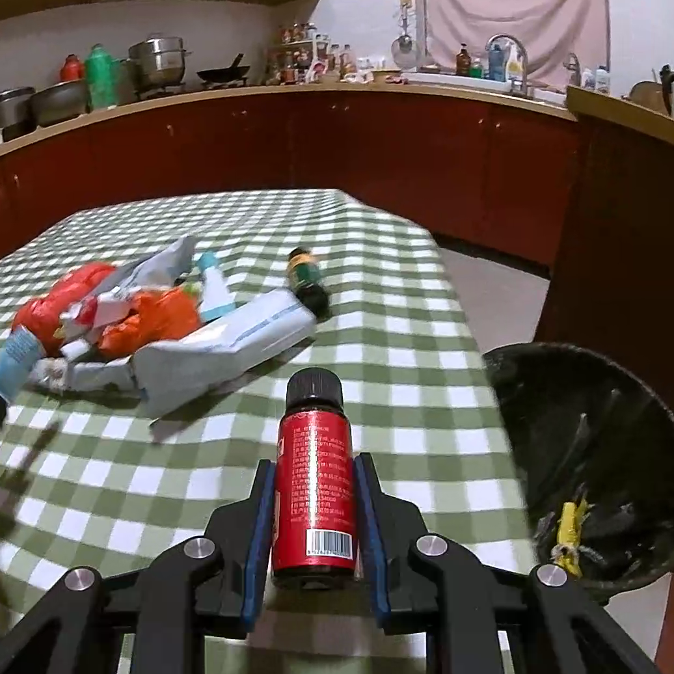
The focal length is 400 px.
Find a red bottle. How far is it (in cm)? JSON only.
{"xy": [315, 496], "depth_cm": 9.9}
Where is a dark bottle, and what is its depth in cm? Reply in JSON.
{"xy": [308, 278], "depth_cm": 23.9}
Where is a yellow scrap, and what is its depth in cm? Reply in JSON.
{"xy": [568, 531], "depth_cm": 26.2}
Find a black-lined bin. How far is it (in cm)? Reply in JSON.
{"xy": [594, 457], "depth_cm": 29.4}
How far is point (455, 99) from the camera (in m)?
1.29
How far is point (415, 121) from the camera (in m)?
1.46
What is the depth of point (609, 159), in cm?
39.1
